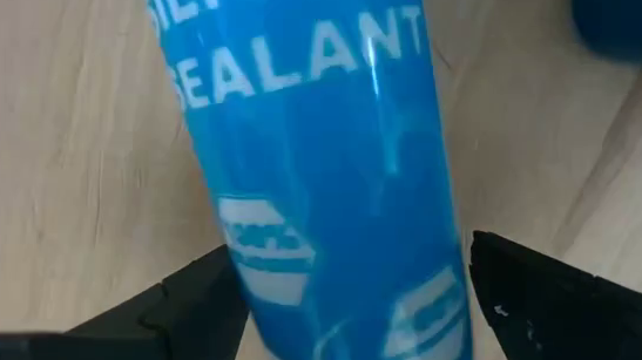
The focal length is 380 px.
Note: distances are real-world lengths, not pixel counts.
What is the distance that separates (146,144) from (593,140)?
0.399 ft

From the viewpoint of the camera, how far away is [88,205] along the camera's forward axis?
0.098 meters

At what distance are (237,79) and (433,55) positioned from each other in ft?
0.187

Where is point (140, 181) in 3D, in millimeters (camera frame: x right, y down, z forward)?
(-47, 0, 98)

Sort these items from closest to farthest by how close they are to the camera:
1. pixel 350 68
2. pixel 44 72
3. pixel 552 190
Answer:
pixel 350 68 < pixel 44 72 < pixel 552 190

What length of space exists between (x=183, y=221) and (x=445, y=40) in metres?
0.083

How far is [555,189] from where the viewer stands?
0.357 ft

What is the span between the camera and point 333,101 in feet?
0.197

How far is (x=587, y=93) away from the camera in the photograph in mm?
102

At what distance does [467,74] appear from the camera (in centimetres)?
9.8

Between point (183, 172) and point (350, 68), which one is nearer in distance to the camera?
point (350, 68)

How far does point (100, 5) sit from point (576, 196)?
0.445 feet

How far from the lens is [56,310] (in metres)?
0.105

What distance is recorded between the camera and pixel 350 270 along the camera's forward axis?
0.066 metres

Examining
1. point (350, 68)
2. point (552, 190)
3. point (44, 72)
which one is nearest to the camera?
point (350, 68)

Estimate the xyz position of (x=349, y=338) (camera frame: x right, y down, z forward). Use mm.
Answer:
(5, 29, 69)

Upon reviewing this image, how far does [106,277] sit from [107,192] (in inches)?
0.96

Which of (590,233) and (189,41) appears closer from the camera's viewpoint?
(189,41)

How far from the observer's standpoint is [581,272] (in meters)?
0.075

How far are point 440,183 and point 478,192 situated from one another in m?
0.043

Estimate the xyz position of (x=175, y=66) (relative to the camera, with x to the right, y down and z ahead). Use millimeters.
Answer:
(-26, -20, 66)

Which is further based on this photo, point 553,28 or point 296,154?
point 553,28

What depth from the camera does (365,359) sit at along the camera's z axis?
70 millimetres
